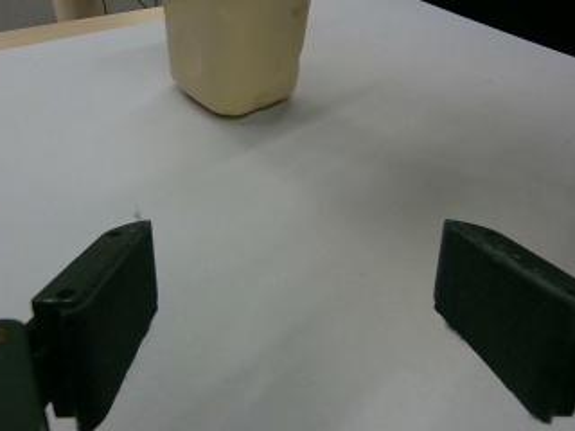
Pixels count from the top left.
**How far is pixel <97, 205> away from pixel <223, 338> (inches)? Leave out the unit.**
4.3

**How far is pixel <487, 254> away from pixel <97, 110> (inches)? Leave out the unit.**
11.1

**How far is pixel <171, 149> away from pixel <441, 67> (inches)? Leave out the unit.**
11.9

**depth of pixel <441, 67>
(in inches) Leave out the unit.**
16.2

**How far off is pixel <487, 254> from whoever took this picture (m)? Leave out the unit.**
0.084

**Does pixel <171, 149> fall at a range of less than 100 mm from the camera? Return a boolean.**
false

